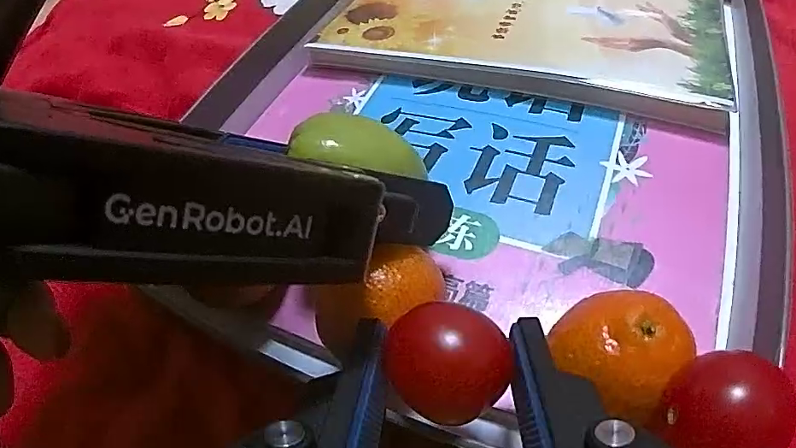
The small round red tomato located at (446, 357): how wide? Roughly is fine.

1 inch

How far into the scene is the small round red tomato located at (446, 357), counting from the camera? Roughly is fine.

4 inches

